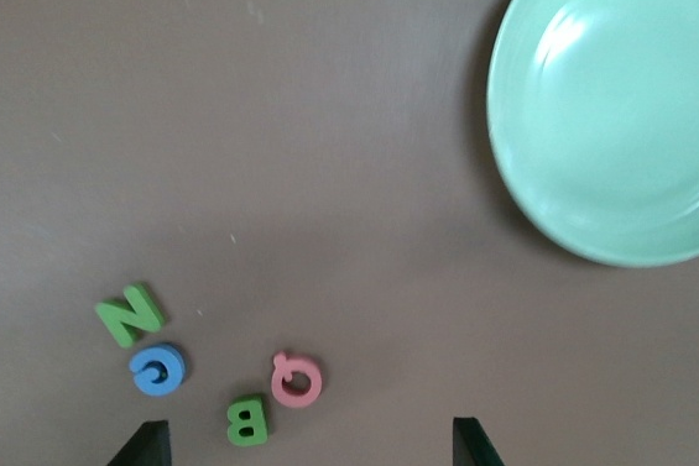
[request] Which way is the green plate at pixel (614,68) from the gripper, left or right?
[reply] Right
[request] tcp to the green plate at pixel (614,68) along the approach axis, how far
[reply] 0.132 meters
